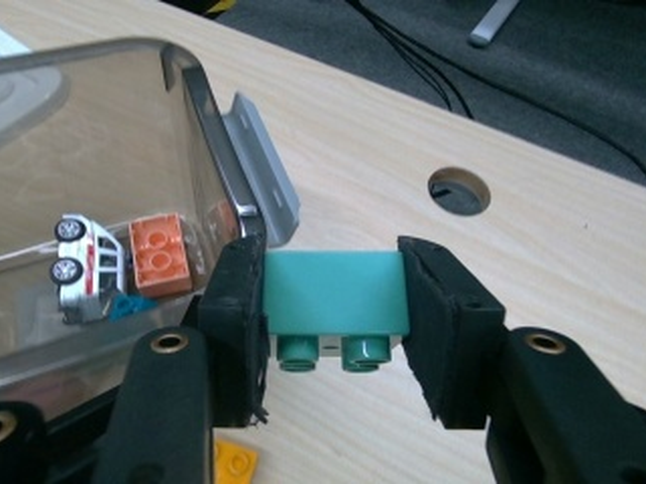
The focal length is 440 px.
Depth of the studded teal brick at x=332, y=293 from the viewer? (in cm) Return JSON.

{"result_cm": 9.1}

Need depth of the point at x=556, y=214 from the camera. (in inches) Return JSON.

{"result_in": 13.9}

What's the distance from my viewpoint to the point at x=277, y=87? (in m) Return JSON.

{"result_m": 0.404}

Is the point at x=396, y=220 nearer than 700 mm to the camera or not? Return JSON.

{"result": true}

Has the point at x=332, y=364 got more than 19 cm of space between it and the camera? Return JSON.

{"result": true}

